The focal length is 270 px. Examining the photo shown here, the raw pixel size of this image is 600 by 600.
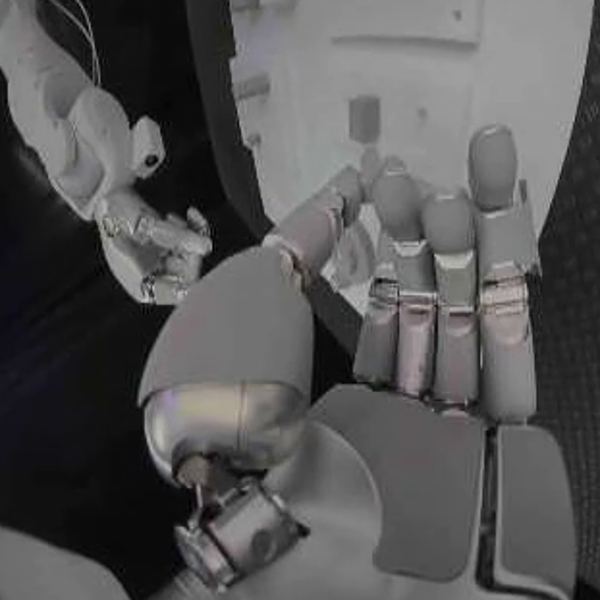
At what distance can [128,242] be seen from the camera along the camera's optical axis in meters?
0.273

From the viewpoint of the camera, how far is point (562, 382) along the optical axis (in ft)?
0.388

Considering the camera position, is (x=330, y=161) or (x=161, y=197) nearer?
(x=330, y=161)

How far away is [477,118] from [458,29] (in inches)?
1.49

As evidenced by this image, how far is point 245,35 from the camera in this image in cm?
25.3

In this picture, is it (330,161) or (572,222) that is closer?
(572,222)

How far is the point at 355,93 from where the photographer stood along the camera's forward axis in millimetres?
154

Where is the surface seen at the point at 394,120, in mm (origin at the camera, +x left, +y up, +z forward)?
(-55, 85, 135)

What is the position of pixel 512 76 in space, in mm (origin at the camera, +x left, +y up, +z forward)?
(-93, 77, 73)

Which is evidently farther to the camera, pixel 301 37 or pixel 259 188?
pixel 259 188

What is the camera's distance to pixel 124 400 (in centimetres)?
82.7

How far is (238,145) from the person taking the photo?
47.0 centimetres

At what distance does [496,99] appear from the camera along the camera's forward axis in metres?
0.085

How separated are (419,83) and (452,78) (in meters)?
0.018

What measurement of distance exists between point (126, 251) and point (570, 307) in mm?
391

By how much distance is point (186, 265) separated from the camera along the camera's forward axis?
0.302m

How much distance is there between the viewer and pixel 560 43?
0.048m

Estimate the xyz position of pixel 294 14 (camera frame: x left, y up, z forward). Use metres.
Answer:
(0.013, 0.190, 0.170)

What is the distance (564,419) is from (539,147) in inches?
6.28

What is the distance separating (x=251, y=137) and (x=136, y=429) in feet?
2.698

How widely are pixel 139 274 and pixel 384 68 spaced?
0.960ft

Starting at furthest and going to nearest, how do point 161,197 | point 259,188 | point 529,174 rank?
1. point 161,197
2. point 259,188
3. point 529,174

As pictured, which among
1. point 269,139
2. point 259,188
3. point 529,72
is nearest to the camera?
point 529,72
